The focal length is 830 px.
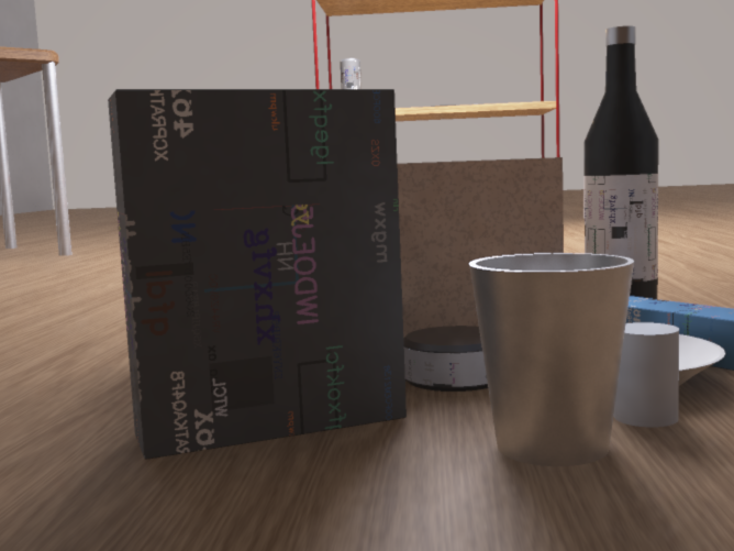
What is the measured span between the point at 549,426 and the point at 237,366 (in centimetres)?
19.0

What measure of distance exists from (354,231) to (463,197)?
0.695ft

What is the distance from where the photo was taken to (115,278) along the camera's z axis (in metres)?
1.42

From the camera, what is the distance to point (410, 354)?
0.63 m

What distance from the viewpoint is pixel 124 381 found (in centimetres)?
69.3

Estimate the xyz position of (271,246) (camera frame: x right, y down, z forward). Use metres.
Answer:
(-0.058, -0.018, 0.510)

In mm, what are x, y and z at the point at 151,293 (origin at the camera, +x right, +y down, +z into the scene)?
(-126, 10, 486)

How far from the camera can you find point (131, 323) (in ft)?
1.64

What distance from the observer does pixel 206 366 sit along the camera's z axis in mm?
503

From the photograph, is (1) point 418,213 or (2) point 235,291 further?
(1) point 418,213

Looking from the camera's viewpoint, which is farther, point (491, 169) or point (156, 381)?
point (491, 169)

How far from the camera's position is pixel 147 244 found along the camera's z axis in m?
0.48

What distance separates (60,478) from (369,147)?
0.27 m

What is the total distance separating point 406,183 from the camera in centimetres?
69.5

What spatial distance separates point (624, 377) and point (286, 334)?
0.702ft

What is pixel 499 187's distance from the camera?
0.73m

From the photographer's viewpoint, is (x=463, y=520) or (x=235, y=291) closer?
(x=463, y=520)
